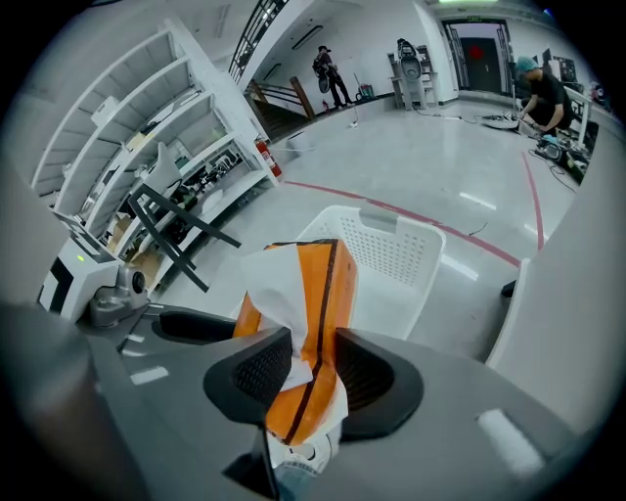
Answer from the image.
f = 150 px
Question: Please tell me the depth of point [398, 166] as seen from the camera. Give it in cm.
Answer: Depth: 70.8 cm.

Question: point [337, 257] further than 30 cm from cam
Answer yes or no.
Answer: no

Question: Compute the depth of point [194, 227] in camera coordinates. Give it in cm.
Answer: Maybe 116.5 cm.

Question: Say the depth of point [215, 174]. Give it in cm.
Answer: Looks like 255.9 cm.

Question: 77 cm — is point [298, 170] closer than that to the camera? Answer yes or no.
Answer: no

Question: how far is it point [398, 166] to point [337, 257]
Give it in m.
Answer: Somewhere around 0.905 m.

